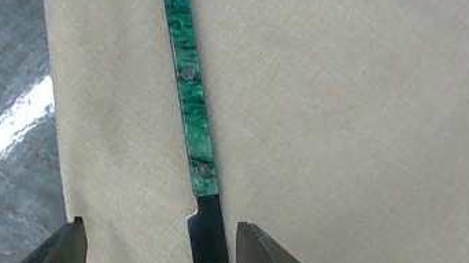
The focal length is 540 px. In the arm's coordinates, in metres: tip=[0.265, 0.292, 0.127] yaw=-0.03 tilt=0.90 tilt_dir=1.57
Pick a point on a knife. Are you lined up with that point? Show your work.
Knife: pixel (207, 240)
Spot straight below the gripper: (169, 213)
Error right in the image: about 0.018 m
Error up in the image: about -0.012 m
Image right, in the arm's axes = (cos(yaw), sin(yaw)) = (cos(-0.03), sin(-0.03)) = (1.000, -0.030)
Image up, in the arm's axes = (-sin(yaw), cos(yaw)) = (0.030, 1.000)
Move = error right * image right + error up * image up = 0.018 * (1.000, -0.030) + (-0.012) * (0.030, 1.000) = (0.018, -0.013) m
Target = tip + move = (0.265, 0.292) + (0.018, -0.013) = (0.283, 0.279) m
Distance to move = sqrt(0.018^2 + (-0.013)^2) = 0.022 m
Lined up (within 0.02 m)? 0.022 >= 0.02, so no
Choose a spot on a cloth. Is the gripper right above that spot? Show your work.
Cloth: pixel (403, 30)
Spot straight below the gripper: (169, 213)
Error right in the image: about 0.112 m
Error up in the image: about 0.087 m
Image right, in the arm's axes = (cos(yaw), sin(yaw)) = (cos(-0.03), sin(-0.03)) = (1.000, -0.030)
Image up, in the arm's axes = (-sin(yaw), cos(yaw)) = (0.030, 1.000)
Move = error right * image right + error up * image up = 0.112 * (1.000, -0.030) + 0.087 * (0.030, 1.000) = (0.115, 0.084) m
Target = tip + move = (0.265, 0.292) + (0.115, 0.084) = (0.380, 0.376) m
Distance to move = sqrt(0.115^2 + 0.084^2) = 0.142 m
Lined up (within 0.02 m)? 0.142 >= 0.02, so no
